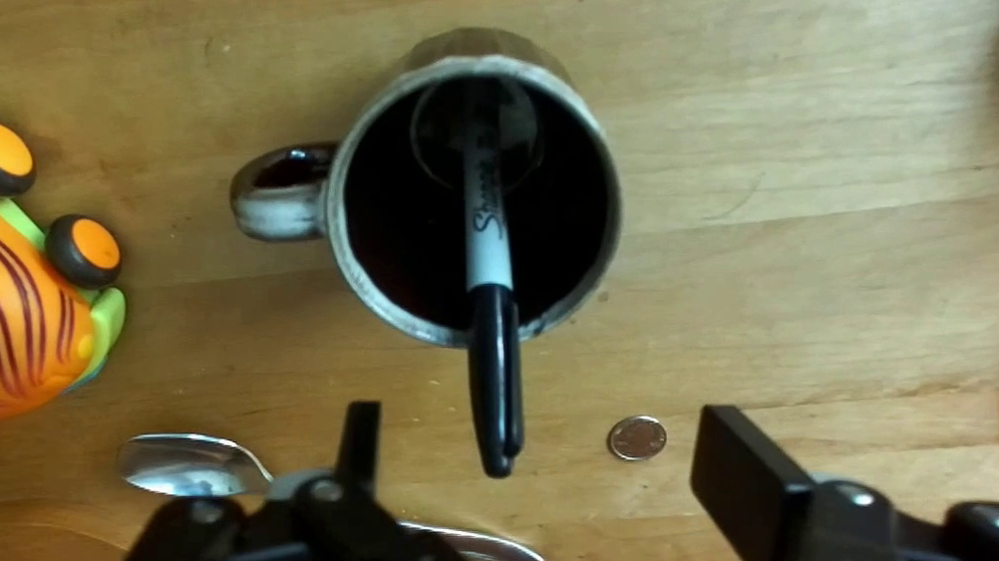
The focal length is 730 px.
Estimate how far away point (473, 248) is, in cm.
20.0
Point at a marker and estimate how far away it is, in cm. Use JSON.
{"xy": [489, 233], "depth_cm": 20.0}
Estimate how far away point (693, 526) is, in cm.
34.5
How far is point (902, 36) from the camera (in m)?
0.228
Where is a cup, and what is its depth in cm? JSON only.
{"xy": [608, 213], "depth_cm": 18.1}
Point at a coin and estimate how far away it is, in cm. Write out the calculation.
Location: (636, 437)
Edge pixels: (606, 438), (667, 438)
Span in the image = 667 - 606 = 61 px
Actual span ≈ 2.6 cm
Distance from the camera = focal length × actual span / span in the image = 730 × 2.6 / 61 = 31.1 cm
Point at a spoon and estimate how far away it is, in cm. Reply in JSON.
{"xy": [188, 466], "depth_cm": 33.0}
